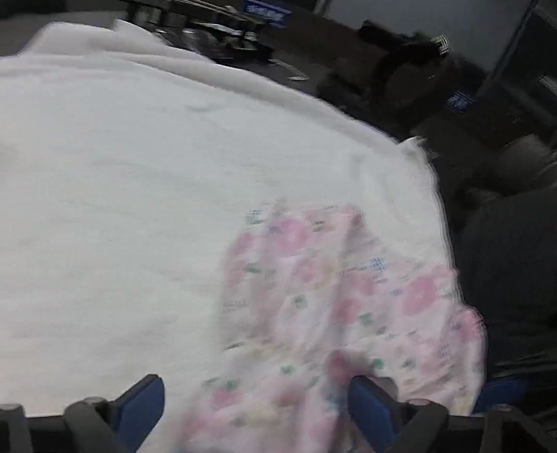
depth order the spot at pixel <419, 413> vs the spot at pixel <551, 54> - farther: The spot at pixel <551, 54>
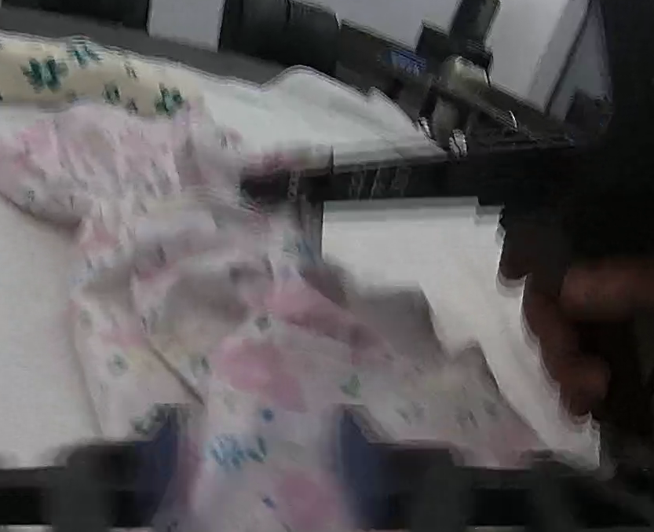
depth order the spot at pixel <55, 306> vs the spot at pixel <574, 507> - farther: The spot at pixel <55, 306>
